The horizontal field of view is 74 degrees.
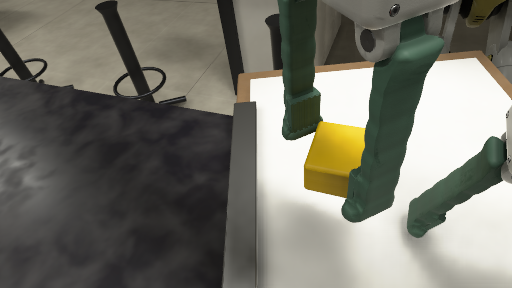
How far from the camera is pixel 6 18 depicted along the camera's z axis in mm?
3197

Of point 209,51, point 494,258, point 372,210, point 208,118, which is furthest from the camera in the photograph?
point 209,51

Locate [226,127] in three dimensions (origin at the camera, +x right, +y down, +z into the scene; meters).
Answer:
(-0.040, -0.022, 0.454)

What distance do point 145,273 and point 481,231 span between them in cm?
30.8

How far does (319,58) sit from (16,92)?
1585 mm

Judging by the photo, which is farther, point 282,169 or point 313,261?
point 282,169

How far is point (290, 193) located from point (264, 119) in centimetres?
12.1

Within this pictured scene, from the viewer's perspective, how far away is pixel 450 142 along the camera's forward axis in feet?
1.219

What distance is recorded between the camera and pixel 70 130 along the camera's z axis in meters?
0.488

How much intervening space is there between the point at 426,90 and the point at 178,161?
0.330 metres

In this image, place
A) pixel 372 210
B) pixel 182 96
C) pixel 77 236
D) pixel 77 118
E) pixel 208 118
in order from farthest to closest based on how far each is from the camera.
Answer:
pixel 182 96 → pixel 77 118 → pixel 208 118 → pixel 77 236 → pixel 372 210

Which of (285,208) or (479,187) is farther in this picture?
(285,208)

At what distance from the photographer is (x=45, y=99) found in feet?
1.809

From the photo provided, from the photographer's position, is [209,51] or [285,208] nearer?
[285,208]

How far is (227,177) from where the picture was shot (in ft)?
1.291

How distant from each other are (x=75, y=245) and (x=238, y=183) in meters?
0.182

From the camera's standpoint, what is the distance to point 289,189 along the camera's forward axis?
352 millimetres

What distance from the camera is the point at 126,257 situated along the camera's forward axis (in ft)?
1.103

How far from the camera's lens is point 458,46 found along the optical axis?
6.718 feet

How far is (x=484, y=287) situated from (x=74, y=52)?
2885 millimetres

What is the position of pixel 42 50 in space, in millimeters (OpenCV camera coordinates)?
(-1670, -731, 2642)

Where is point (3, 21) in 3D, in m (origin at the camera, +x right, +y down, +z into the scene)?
(-2.357, -1.144, 3.153)

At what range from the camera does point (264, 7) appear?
1531 mm
